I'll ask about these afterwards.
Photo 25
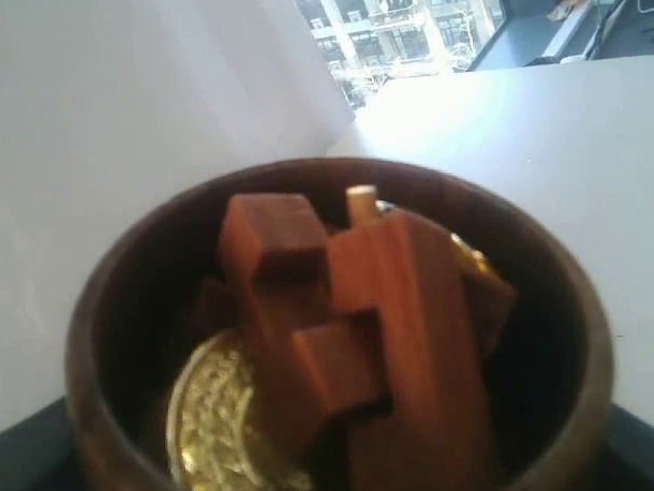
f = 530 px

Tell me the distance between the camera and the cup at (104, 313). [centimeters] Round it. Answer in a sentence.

The camera is separated from the cup at (104, 313) by 8 cm.

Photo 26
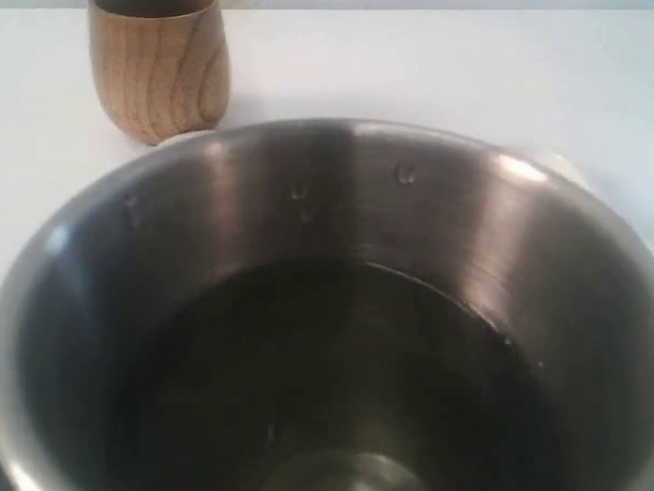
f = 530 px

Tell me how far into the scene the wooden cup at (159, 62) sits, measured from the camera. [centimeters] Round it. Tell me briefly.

The depth of the wooden cup at (159, 62) is 27 cm.

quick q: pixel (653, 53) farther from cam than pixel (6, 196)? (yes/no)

Yes.

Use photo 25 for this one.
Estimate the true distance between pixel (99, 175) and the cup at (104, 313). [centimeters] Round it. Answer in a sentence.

The Euclidean distance from pixel (99, 175) to the cup at (104, 313) measures 44 cm.

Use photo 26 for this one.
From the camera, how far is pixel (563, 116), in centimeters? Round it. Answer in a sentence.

Relative to the camera, pixel (563, 116) sits at a depth of 38 cm.

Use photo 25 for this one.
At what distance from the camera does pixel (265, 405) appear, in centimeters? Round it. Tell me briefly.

The distance between the lens and pixel (265, 405) is 8 cm.

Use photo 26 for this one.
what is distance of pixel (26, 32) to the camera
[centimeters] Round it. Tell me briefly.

The distance from the camera to pixel (26, 32) is 45 cm.

